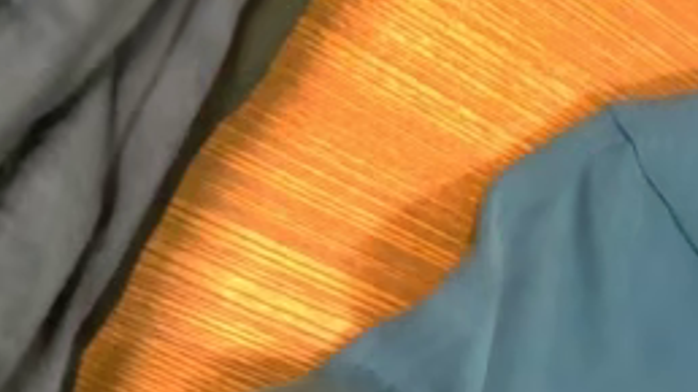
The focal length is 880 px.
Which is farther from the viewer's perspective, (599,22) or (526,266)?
(599,22)

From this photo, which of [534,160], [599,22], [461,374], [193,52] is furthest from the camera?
[599,22]

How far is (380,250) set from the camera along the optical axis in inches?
10.72

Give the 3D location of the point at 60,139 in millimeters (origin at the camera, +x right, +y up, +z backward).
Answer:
(-56, 11, -166)

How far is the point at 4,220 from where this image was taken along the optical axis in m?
0.16

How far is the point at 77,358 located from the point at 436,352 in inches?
4.70

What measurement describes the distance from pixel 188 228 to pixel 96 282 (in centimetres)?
7.0

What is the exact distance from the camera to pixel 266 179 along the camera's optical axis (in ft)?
0.85

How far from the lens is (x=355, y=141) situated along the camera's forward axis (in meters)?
0.27

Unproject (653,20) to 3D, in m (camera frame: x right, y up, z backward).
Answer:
(0.109, 0.063, -0.325)

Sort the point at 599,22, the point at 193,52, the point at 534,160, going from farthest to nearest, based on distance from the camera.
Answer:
1. the point at 599,22
2. the point at 534,160
3. the point at 193,52

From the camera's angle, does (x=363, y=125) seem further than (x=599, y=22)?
No

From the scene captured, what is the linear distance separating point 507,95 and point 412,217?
55mm

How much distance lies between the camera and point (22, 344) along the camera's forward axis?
159mm

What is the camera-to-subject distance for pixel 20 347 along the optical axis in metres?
0.16

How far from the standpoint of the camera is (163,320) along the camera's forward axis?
0.24 m

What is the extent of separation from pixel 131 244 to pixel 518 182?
0.468 ft

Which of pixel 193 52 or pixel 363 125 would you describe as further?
pixel 363 125

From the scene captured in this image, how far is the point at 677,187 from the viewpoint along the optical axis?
0.31 m

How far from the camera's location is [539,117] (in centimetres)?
30.1

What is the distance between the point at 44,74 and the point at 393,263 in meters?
0.14

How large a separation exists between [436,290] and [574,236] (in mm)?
56

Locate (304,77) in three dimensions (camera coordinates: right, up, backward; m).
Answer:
(-0.014, 0.036, -0.268)
